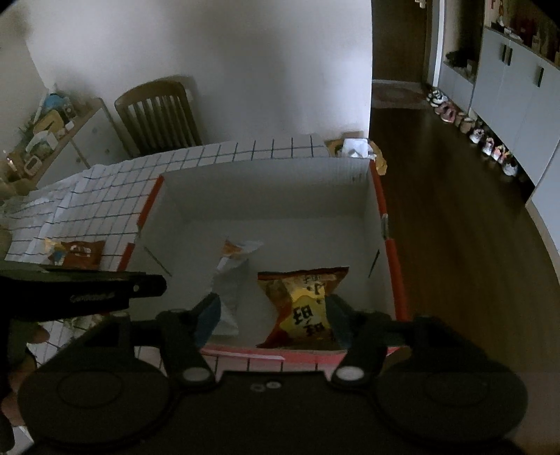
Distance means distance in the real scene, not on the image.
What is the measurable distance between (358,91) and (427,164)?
2.677 feet

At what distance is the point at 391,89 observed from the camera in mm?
2082

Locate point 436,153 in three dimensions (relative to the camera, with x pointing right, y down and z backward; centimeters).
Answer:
(114.2, -60.6, -151.5)

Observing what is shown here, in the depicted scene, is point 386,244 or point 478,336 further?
point 478,336

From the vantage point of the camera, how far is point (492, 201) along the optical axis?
3.948 ft

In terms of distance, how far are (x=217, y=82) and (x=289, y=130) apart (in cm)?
41.0

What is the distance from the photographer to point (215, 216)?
0.381 m

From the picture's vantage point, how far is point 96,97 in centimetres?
93.5

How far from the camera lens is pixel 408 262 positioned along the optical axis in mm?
1097

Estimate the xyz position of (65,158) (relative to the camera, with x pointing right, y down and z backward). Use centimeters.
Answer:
(-86.7, -33.3, -78.3)

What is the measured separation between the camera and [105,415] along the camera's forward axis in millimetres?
35

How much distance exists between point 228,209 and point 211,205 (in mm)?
25

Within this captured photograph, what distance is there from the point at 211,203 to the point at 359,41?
941 millimetres

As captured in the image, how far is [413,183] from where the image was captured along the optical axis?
4.513 feet

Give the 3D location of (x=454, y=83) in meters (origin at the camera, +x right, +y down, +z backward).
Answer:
(1.650, -1.428, -1.635)

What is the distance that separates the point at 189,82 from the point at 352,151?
793 millimetres

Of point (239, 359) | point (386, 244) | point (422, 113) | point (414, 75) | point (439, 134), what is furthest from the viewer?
point (414, 75)

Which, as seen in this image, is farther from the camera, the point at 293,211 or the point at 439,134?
the point at 439,134

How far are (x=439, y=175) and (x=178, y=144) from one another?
153.4cm

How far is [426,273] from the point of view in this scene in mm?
1047

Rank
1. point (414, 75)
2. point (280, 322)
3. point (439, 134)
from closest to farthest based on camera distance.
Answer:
point (280, 322) < point (439, 134) < point (414, 75)

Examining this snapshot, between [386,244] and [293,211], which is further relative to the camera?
[293,211]

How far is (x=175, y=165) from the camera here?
1.667ft
